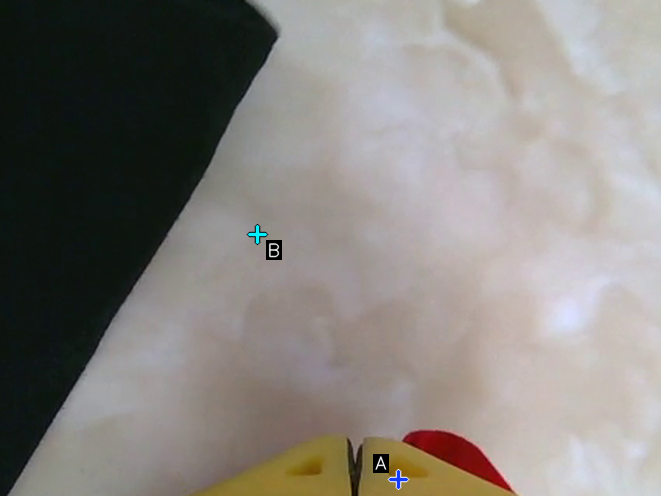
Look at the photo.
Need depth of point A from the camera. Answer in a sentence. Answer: I'd estimate 77 millimeters.
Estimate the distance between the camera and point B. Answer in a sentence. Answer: Point B sits about 145 millimeters away.
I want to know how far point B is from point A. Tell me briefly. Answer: approx 80 millimeters
